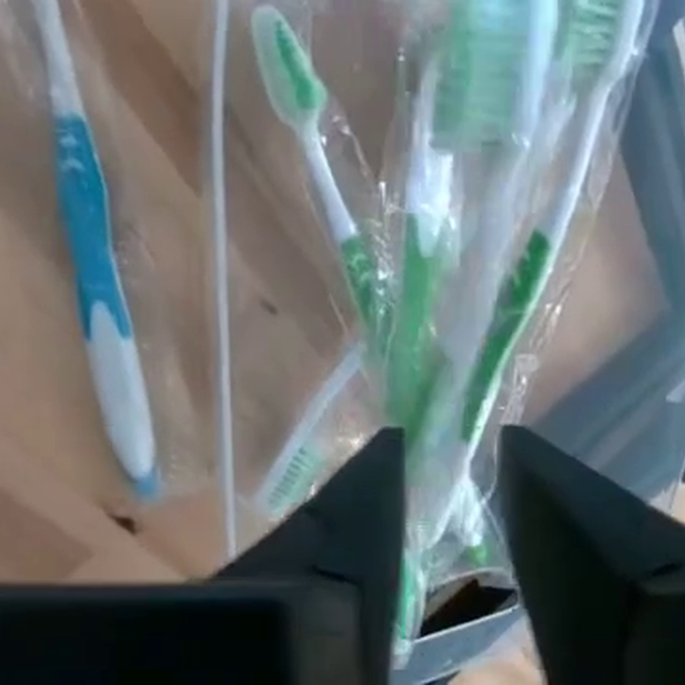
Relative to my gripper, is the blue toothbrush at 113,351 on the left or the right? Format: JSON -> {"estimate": "left"}
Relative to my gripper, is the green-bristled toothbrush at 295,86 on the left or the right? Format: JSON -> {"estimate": "left"}
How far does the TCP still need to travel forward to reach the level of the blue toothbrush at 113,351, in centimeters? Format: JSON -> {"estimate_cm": 6.6}
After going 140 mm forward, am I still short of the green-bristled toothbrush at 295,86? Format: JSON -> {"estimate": false}
